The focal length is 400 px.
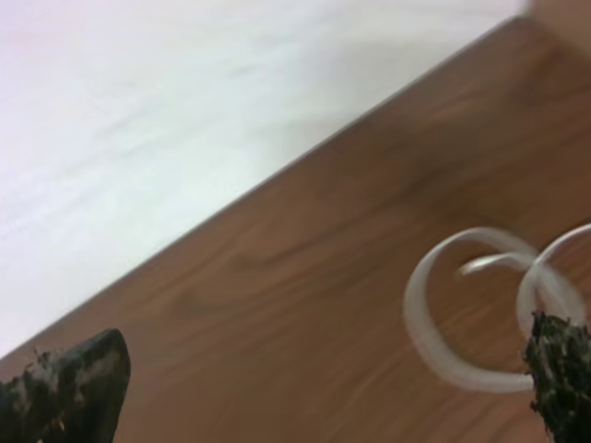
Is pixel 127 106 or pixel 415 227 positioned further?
pixel 415 227

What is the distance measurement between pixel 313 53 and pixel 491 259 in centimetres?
23.8

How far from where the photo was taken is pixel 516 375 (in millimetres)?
286

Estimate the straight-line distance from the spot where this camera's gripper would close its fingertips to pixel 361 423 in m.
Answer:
0.26

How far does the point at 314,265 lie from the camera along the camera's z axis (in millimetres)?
391

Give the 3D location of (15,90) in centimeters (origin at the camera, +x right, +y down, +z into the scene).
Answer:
(-19.6, -9.2, 28.8)

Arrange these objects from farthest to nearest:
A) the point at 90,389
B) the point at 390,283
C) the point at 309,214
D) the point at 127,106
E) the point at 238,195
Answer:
the point at 238,195 > the point at 309,214 > the point at 390,283 > the point at 127,106 > the point at 90,389

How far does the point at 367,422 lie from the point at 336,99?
301 mm

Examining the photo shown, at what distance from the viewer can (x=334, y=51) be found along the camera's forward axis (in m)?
0.36

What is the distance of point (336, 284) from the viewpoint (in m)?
0.37

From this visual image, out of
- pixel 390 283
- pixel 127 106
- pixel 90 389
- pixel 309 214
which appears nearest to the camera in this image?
pixel 90 389

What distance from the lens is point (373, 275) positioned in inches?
14.29

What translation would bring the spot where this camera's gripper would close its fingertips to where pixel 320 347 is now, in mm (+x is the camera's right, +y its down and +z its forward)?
(18, 77, 259)

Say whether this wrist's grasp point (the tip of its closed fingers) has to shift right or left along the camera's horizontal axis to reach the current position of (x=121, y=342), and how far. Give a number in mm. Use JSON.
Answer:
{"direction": "left", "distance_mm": 46}

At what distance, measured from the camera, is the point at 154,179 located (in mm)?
393

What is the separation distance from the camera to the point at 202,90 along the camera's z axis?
1.126 ft

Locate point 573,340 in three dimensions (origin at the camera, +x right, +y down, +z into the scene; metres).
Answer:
(0.056, 0.024, 0.077)

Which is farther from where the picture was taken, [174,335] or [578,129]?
[174,335]

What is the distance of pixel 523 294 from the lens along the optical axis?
0.31 meters

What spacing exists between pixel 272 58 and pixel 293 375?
0.913 ft

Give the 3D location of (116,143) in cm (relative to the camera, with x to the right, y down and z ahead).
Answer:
(-15.3, -6.7, 34.9)

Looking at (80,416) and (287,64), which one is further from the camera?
(287,64)

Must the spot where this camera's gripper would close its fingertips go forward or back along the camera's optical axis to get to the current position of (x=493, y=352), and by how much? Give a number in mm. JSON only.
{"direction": "forward", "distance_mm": 203}

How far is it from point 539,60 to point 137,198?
42.8 cm

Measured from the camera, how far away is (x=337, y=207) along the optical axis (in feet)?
1.34

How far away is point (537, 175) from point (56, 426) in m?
0.38

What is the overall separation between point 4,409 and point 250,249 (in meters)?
0.37
